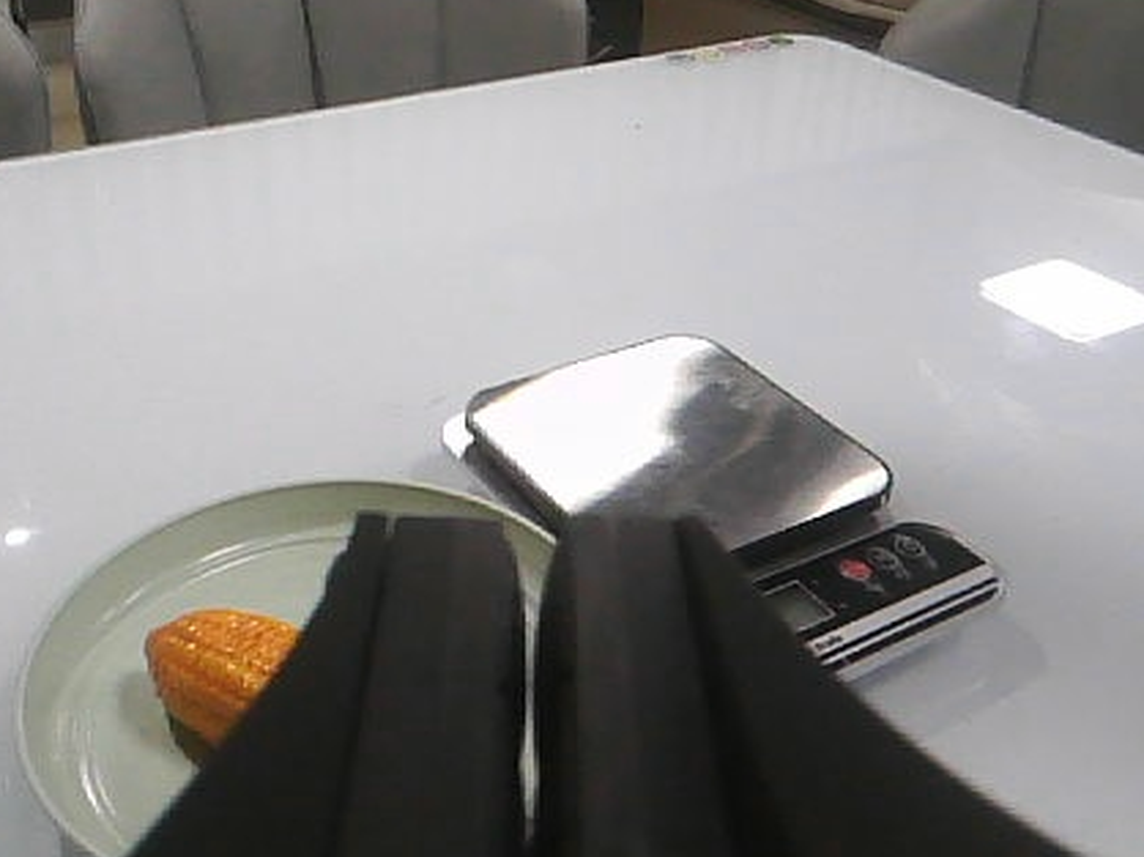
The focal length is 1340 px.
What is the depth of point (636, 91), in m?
1.06
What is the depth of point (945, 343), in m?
0.72
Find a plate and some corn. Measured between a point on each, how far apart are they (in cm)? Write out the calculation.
Plate: at (105, 768), depth ≈ 42.4 cm
Corn: at (214, 661), depth ≈ 42.5 cm
Gap in the image plane ≈ 4.7 cm
Depth gap = 42.5 - 42.4 = 0.1 cm
Distance = √(gap in the image plane² + depth gap²) = √(4.7² + 0.1²) = 4.7 cm
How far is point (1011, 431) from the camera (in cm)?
64.3
